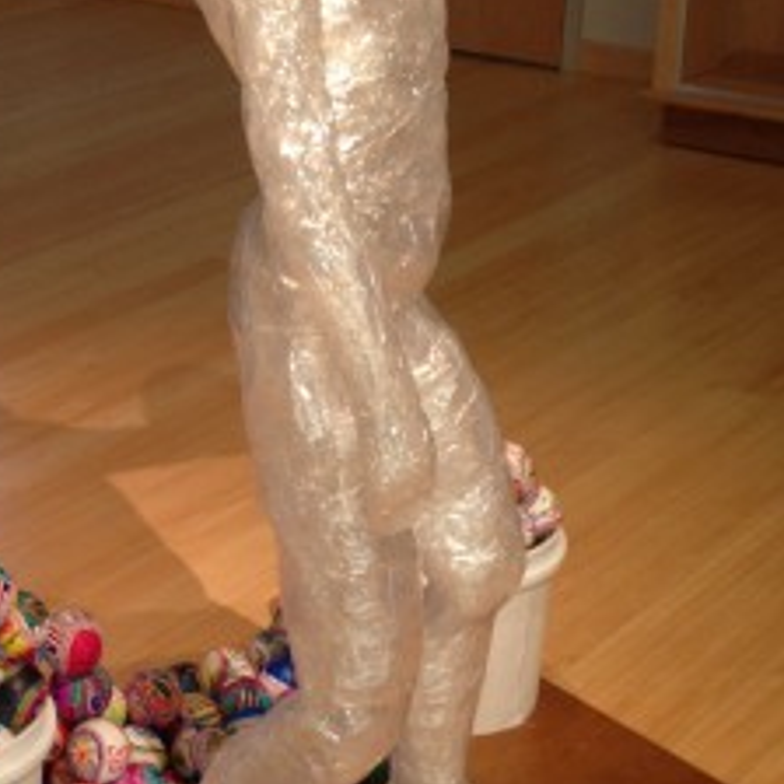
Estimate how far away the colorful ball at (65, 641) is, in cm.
201.2
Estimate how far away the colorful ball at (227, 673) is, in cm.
211.7
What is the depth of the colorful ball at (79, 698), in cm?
201.4
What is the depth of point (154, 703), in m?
2.086
